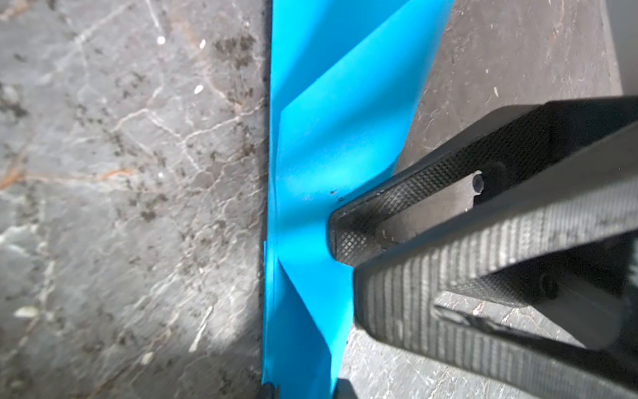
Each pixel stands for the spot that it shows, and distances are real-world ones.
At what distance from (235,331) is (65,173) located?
54 millimetres

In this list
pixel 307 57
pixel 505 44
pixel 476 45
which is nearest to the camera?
pixel 307 57

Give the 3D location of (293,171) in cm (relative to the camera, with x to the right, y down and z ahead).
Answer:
(-0.8, -0.8, 10.5)

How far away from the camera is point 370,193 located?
108 millimetres

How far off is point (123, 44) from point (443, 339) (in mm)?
93

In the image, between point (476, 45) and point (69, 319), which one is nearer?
point (69, 319)

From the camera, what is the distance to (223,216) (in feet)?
0.298

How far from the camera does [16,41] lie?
65 mm

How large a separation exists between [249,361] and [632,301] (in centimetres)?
9.1

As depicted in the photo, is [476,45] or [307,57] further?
[476,45]

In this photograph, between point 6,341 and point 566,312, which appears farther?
point 566,312

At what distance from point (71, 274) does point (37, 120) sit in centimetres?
3.0

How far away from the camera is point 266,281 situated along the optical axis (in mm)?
97

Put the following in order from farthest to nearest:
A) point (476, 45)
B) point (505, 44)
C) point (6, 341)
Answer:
point (505, 44), point (476, 45), point (6, 341)

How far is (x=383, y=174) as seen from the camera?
0.122m

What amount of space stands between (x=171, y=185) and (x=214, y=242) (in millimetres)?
17

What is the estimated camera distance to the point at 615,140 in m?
0.068

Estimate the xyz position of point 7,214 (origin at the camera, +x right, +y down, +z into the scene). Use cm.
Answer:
(-5.9, 0.3, 6.2)

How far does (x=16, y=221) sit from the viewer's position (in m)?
0.063

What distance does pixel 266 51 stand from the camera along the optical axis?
0.104m

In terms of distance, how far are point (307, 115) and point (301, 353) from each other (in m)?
0.068

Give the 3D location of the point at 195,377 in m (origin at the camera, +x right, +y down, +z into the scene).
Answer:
(-0.031, 0.042, 0.082)

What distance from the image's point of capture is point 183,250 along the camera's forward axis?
8.3 centimetres
